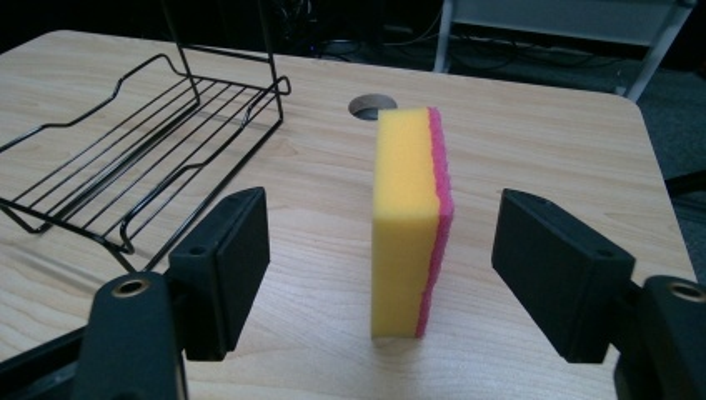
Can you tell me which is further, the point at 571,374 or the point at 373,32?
the point at 373,32

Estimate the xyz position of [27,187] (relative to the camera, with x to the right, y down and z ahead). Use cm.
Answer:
(-28.6, -1.1, 31.6)

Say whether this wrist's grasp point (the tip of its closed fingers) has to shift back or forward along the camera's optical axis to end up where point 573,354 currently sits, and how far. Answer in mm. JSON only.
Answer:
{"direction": "back", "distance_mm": 42}

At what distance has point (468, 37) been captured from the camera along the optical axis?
6.056 feet

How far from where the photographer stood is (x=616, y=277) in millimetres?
65

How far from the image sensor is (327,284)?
9.27 inches

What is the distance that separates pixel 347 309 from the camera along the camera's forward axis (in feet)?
0.731

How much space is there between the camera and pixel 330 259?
249 millimetres

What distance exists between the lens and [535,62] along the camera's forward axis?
1.736 metres

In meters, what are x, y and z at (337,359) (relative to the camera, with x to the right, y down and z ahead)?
(-0.009, 0.090, 0.203)

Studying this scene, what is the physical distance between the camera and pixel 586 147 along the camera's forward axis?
0.316 meters

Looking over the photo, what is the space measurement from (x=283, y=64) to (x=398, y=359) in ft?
1.225

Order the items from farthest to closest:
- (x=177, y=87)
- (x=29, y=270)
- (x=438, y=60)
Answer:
(x=438, y=60) > (x=177, y=87) > (x=29, y=270)

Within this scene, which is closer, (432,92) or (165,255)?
(165,255)

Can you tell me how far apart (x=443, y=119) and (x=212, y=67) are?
0.970 feet

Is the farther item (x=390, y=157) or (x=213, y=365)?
(x=213, y=365)

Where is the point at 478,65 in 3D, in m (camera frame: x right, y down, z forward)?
(0.608, -0.644, 1.736)

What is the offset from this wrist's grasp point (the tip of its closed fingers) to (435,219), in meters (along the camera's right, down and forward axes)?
(0.021, 0.000, 0.018)

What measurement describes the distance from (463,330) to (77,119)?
400 mm

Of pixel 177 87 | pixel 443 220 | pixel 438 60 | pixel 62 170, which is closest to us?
pixel 443 220

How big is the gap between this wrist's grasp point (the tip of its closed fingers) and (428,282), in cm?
6.2

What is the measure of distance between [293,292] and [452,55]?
1845mm

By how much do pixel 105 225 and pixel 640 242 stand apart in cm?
39.1

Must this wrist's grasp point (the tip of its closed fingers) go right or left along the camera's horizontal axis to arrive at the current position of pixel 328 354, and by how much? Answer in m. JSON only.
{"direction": "left", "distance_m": 0.022}

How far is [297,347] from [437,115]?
149mm

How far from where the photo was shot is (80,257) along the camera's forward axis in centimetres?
26.0

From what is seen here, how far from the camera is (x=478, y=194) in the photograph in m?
0.284
